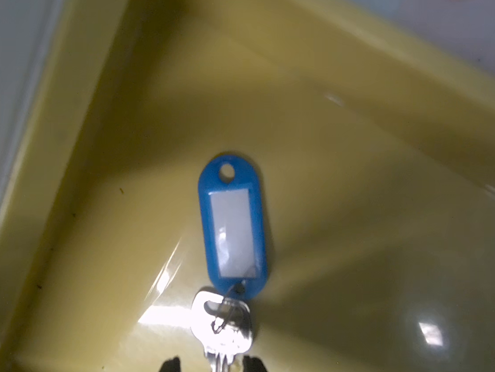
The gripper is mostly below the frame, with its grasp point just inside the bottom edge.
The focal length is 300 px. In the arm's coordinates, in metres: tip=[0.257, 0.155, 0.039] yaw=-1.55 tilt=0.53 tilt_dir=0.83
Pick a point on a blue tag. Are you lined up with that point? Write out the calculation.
Blue tag: pixel (232, 224)
Where the gripper would land: (229, 335)
Offset right in the image ≈ 0.002 m
Offset up in the image ≈ 0.042 m
Image right, in the arm's axes = (cos(yaw), sin(yaw)) = (cos(-1.55), sin(-1.55)) = (0.021, -1.000)
Image up, in the arm's axes = (-sin(yaw), cos(yaw)) = (1.000, 0.021)
Move = offset right × image right + offset up × image up = 0.002 × (0.021, -1.000) + 0.042 × (1.000, 0.021) = (0.042, -0.001) m
New position = tip + move = (0.257, 0.155) + (0.042, -0.001) = (0.299, 0.154) m
Distance to move = √(0.042² + (-0.001)²) = 0.042 m
Lined up (within 0.02 m)? 0.042 ≥ 0.02, so no
